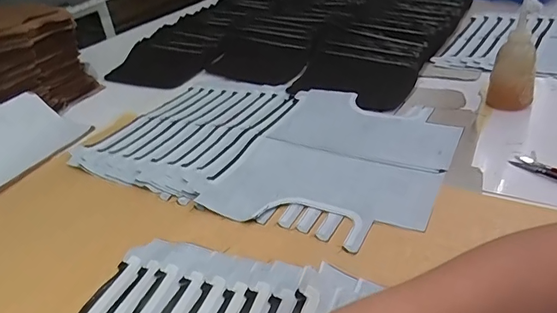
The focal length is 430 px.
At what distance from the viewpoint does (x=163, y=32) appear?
1150mm

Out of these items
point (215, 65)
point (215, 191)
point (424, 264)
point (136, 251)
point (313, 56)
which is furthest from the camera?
point (215, 65)

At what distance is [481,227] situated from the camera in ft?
1.579

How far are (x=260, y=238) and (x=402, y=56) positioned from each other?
0.504 metres

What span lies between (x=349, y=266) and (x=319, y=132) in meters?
0.278

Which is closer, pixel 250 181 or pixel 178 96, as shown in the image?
pixel 250 181

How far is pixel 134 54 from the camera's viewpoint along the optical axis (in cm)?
110.0

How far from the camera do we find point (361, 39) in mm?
906

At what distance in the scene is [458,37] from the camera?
3.099ft

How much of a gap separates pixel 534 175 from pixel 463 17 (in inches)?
23.18

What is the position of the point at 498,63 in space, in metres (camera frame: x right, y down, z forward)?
(0.326, -0.138, 0.641)

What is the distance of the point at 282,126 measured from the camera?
28.65 inches

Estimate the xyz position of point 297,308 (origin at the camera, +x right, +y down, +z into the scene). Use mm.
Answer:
(17, 135, 384)

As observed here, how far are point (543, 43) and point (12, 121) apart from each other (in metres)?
1.053

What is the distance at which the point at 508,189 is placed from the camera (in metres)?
0.539

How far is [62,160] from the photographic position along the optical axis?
717 mm

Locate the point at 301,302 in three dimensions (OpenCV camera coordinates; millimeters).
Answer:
(21, 130, 387)

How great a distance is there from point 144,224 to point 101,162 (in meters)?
0.188

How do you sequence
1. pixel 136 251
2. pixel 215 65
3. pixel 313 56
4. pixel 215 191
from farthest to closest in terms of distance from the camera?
1. pixel 215 65
2. pixel 313 56
3. pixel 215 191
4. pixel 136 251

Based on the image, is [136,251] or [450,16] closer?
[136,251]

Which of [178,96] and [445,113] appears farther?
[178,96]

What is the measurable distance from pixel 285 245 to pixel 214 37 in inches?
29.84

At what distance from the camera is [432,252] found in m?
0.459
